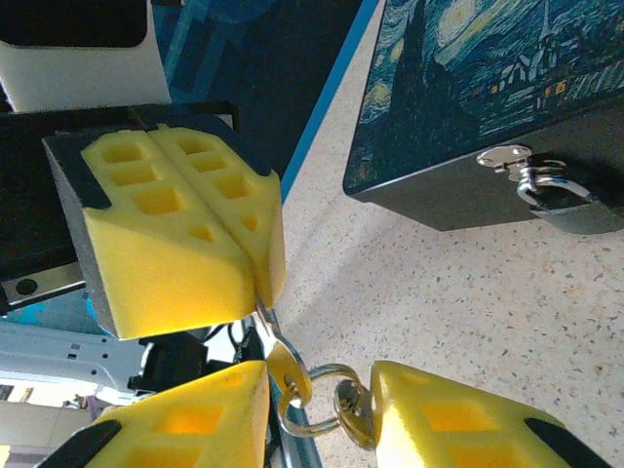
depth check: the surface at 437,136 vs the surface at 180,241, which is farther Answer: The surface at 437,136
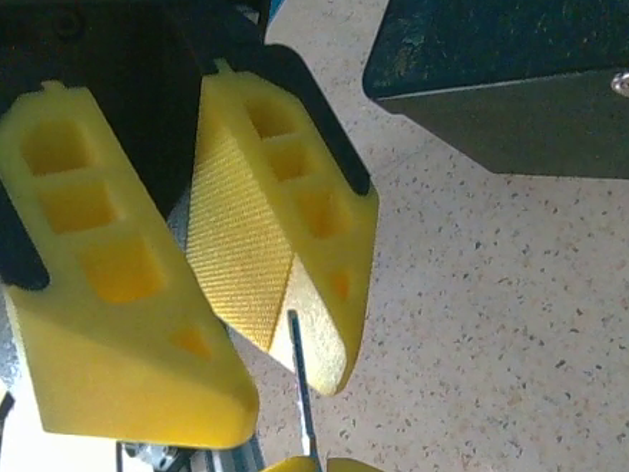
depth check: the surface at 566,63 vs the surface at 247,284, which is farther Answer: The surface at 566,63
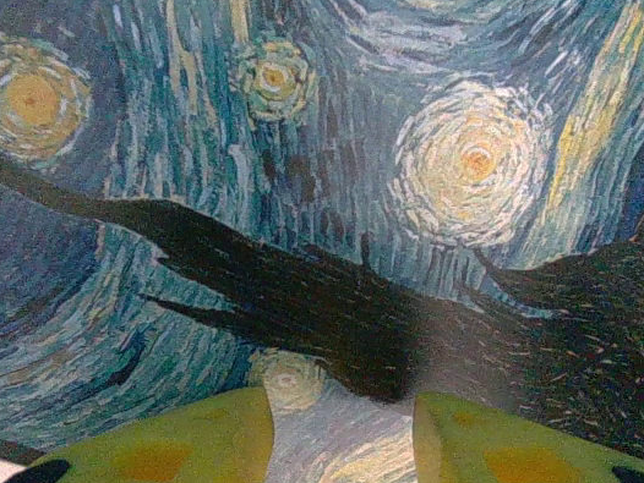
depth check: the surface at 452,360 vs the surface at 213,124, which is farther Answer: The surface at 452,360
